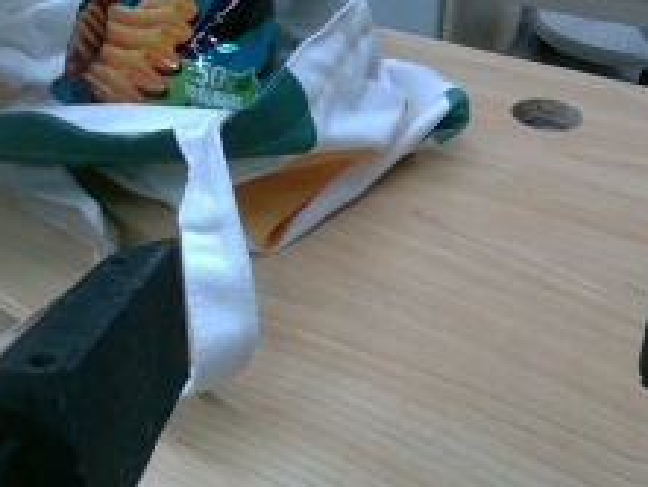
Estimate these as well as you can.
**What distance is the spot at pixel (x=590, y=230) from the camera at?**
Roughly 340 mm.

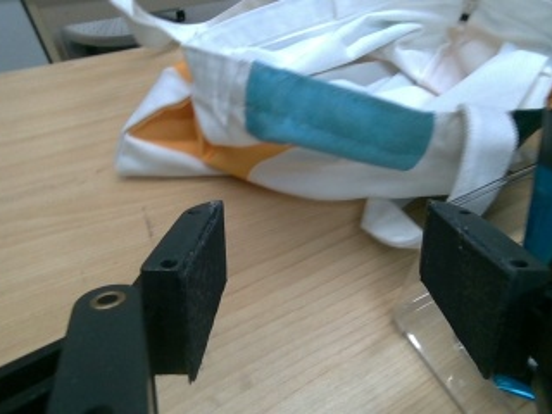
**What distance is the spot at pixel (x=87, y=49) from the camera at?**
Roughly 1739 mm.

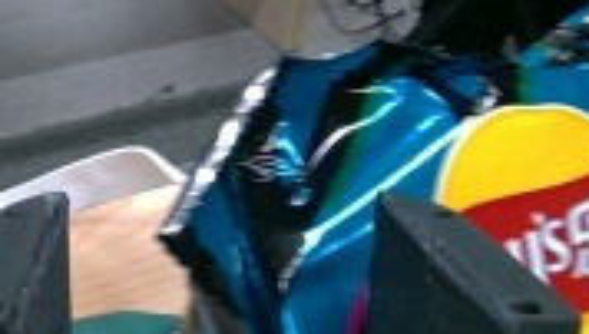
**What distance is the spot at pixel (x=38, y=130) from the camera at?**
Roughly 1386 mm.

